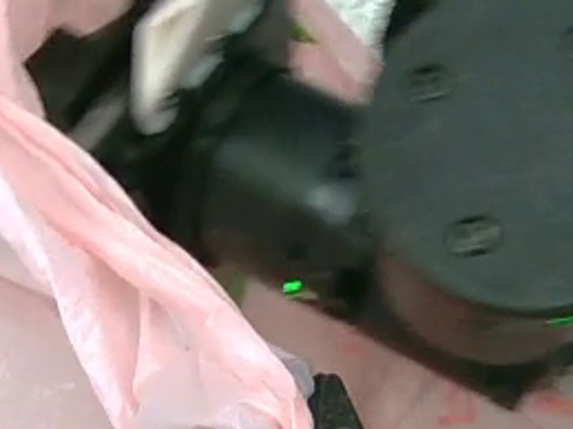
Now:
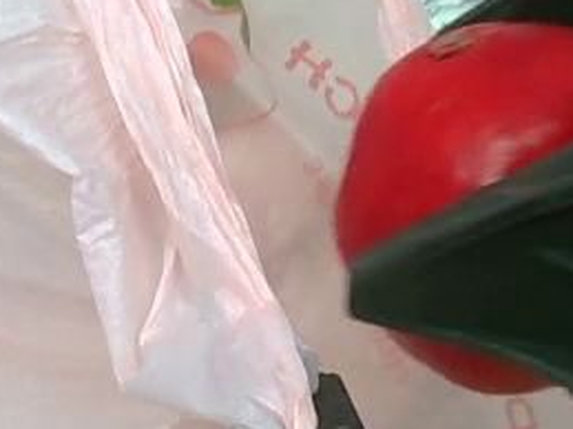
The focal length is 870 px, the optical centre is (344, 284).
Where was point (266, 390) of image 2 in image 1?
moved
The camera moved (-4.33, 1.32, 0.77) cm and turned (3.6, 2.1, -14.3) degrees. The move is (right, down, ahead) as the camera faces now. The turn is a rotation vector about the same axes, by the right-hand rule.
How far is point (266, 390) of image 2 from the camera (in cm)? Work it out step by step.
In image 1: it moved, so can't triangulate
Depth by eye ≈ 11.9 cm
